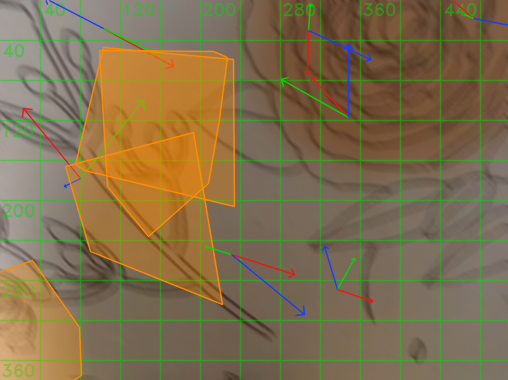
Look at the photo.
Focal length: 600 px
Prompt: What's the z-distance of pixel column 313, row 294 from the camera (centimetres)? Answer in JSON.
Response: {"answer_cm": 8.7}

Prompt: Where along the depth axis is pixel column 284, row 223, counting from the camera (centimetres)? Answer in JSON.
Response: {"answer_cm": 8.4}

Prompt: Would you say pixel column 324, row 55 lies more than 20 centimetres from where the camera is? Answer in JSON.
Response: {"answer": false}

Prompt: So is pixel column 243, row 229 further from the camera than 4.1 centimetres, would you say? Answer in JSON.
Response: {"answer": true}

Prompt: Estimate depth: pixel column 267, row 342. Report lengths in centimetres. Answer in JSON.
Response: {"answer_cm": 9.0}

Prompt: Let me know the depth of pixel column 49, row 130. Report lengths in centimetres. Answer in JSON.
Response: {"answer_cm": 7.8}

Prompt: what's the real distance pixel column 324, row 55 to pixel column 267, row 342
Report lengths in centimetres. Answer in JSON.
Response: {"answer_cm": 4.2}

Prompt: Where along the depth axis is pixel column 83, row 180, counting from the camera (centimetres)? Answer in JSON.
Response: {"answer_cm": 8.0}

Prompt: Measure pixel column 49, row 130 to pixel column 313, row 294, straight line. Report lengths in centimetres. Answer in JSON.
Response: {"answer_cm": 4.4}

